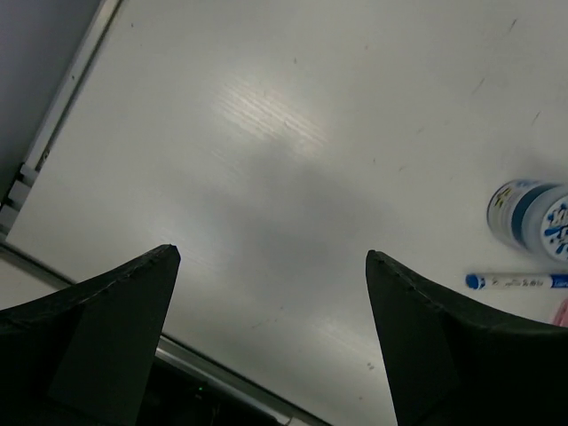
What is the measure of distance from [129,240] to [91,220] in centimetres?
4.1

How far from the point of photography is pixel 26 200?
0.333m

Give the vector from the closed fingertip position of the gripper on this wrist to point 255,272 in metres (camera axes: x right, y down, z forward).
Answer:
(-0.023, 0.039, 0.201)

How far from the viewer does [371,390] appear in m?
0.379

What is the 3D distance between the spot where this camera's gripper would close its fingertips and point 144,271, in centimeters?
5.2

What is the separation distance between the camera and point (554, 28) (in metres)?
0.309

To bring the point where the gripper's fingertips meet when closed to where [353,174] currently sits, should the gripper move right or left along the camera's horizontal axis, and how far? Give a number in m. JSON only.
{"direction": "right", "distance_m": 0.072}

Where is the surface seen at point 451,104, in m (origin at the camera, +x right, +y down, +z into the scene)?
(0.155, -0.104, 0.321)

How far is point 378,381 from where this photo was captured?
377mm

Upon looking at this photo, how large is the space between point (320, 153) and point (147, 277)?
23.8 centimetres

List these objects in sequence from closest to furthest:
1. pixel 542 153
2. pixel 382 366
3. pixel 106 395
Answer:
pixel 106 395 < pixel 542 153 < pixel 382 366

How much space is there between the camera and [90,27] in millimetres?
308

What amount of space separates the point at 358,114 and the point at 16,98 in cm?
30.4

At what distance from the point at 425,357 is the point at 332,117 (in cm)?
26.8

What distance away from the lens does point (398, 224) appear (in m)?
0.343

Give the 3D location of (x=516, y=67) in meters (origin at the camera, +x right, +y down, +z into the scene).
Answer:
(0.212, -0.136, 0.315)

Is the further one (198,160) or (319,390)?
(319,390)

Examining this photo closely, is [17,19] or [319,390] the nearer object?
[17,19]

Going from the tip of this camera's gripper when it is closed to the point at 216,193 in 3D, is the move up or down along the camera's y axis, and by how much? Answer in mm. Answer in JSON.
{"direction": "up", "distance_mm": 38}

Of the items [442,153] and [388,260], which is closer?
[388,260]

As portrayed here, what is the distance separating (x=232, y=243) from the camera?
0.345 meters

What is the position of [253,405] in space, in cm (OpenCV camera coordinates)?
(-3.3, 20.6, 37.8)

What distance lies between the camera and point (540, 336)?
4.8cm

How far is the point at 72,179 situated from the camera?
33.0 centimetres

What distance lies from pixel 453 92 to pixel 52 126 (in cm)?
37.5

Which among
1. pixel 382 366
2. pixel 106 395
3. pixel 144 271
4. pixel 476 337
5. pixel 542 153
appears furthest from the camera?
pixel 382 366

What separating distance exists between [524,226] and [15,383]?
338 millimetres
